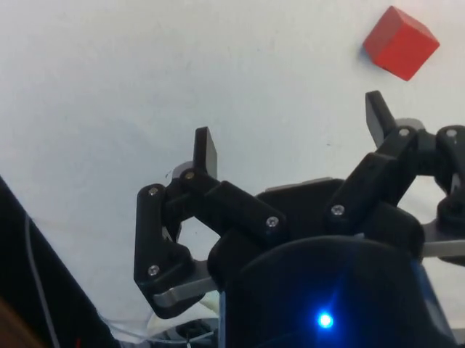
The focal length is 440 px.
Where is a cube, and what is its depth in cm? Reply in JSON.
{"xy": [399, 43], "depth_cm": 43.9}
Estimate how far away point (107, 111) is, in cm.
55.4
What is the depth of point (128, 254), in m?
0.739
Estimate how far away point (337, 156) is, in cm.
59.7
